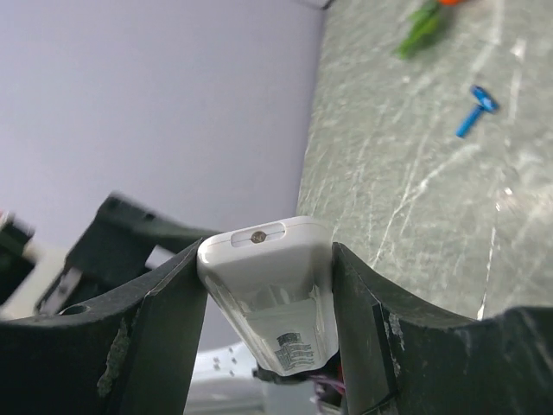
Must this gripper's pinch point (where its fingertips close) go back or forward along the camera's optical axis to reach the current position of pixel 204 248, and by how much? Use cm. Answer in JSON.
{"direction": "back", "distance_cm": 2.7}

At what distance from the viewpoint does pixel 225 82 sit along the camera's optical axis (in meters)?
0.796

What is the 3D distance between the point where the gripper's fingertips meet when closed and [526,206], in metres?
0.324

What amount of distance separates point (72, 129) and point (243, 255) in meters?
0.710

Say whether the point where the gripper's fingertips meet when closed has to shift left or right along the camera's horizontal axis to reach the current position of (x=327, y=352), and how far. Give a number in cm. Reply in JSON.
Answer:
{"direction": "right", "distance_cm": 2.8}

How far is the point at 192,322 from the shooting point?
0.114 m

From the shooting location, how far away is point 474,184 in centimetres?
40.4

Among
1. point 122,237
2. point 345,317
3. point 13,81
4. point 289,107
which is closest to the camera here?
point 345,317

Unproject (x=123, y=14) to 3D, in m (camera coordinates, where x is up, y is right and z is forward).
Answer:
(0.402, -0.334, 0.706)

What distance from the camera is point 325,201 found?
2.354 feet

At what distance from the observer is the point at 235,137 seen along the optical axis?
31.85 inches

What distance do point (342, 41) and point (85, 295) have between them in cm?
71.8

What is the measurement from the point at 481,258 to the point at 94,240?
0.390 meters

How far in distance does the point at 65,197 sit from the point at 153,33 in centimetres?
39.3

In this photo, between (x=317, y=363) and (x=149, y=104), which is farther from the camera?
(x=149, y=104)

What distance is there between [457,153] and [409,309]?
0.420 meters

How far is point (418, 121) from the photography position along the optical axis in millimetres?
504

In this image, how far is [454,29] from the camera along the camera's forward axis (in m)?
0.464

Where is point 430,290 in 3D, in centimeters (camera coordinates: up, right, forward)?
(-11.1, 19.3, 44.1)

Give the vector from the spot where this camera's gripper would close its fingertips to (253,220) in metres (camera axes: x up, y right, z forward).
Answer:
(-0.017, -0.066, 0.685)

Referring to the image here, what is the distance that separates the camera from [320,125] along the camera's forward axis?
0.783 metres

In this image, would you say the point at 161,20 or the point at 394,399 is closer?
the point at 394,399

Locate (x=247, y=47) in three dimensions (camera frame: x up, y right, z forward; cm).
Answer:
(37.9, -8.5, 81.4)

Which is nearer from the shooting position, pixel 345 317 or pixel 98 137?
pixel 345 317

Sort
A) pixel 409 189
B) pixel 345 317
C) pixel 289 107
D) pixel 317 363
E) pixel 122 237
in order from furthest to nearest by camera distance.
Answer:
pixel 289 107, pixel 409 189, pixel 122 237, pixel 317 363, pixel 345 317

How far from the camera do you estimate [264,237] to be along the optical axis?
12.1 centimetres

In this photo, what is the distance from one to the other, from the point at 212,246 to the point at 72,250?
6.98 inches
